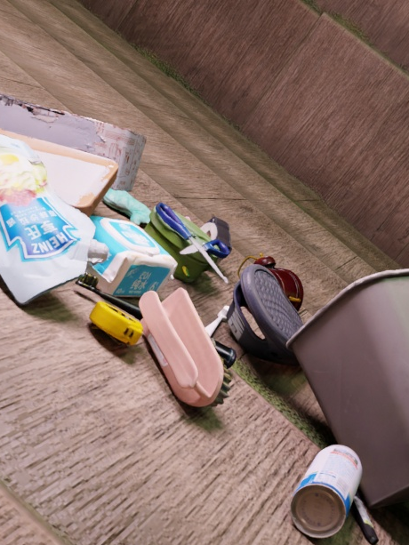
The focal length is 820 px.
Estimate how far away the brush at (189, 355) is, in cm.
84.2
